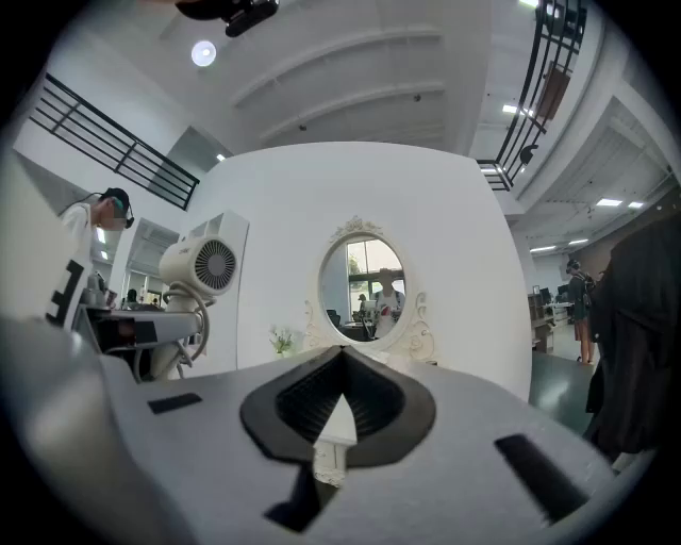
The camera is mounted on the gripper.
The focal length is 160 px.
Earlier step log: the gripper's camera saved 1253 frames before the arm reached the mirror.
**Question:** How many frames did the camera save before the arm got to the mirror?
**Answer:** 1253 frames

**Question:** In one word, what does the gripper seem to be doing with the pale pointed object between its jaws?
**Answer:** Holding

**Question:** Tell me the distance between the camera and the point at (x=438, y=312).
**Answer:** It's 66.2 cm away.

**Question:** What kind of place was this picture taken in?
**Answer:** It is a bright indoor space with white walls, a high ceiling and a railed upper level.

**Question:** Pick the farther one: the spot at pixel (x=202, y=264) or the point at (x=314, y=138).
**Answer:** My answer is the point at (x=314, y=138).

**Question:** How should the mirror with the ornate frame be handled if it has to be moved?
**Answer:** Hold it steadily by its sturdy parts with both hands, and avoid knocking the glass or pulling on the carved decoration.

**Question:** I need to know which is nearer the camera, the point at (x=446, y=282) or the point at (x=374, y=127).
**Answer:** Closer: the point at (x=446, y=282)

